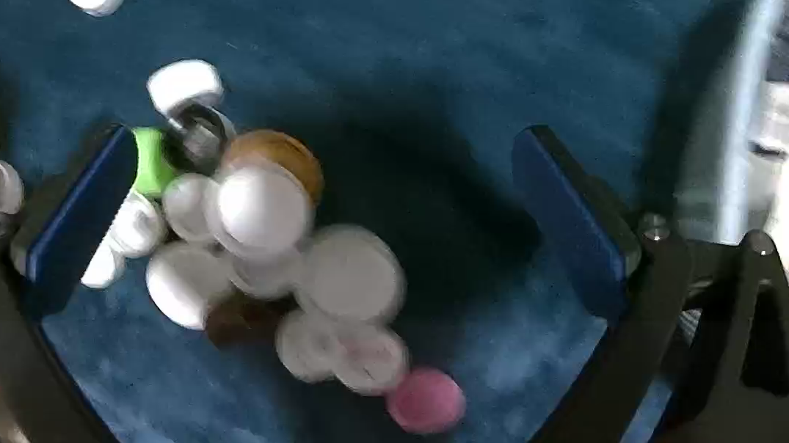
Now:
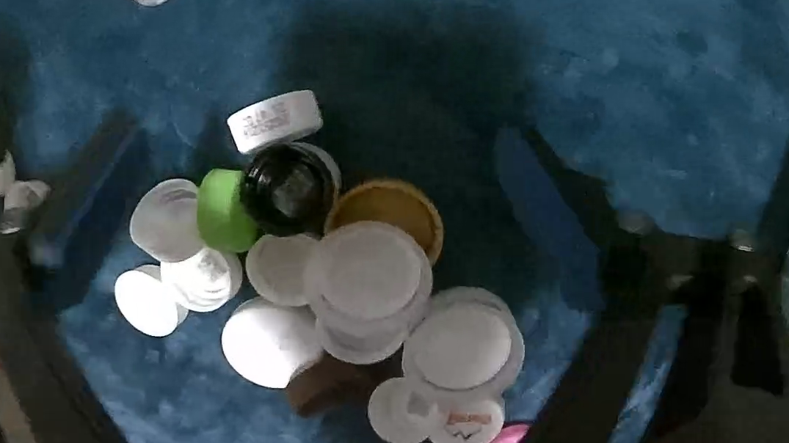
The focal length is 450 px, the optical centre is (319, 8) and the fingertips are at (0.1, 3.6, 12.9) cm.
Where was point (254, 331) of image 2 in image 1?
[174, 272]
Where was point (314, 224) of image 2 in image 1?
[219, 173]
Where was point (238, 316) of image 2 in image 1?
[160, 258]
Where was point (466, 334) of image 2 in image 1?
[354, 269]
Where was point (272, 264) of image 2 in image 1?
[187, 208]
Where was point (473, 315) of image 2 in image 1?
[357, 251]
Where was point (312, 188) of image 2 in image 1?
[216, 145]
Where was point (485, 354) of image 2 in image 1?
[373, 287]
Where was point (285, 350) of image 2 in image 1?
[201, 288]
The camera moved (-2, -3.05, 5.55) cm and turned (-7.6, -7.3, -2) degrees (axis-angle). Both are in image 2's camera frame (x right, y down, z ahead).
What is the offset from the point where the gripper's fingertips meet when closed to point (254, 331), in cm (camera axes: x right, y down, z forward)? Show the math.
In image 1: (174, 272)
Lens distortion: too large to triangulate
Depth by eye ≈ 12.7 cm
Right of the camera ≈ -2.3 cm
Down from the camera ≈ 11.4 cm
From the fingertips = (right, down, depth) − fingertips = (-2.3, 11.4, 12.7) − (0.1, 3.6, 12.9) = (-2.4, 7.8, -0.2) cm
Between the fingers? no
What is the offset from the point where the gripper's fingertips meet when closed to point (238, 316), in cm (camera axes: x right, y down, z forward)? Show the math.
In image 1: (160, 258)
Lens distortion: too large to triangulate
Depth by eye ≈ 13.1 cm
Right of the camera ≈ -2.9 cm
Down from the camera ≈ 11.0 cm
From the fingertips = (right, down, depth) − fingertips = (-2.9, 11.0, 13.1) − (0.1, 3.6, 12.9) = (-3.0, 7.4, 0.2) cm
Between the fingers? no
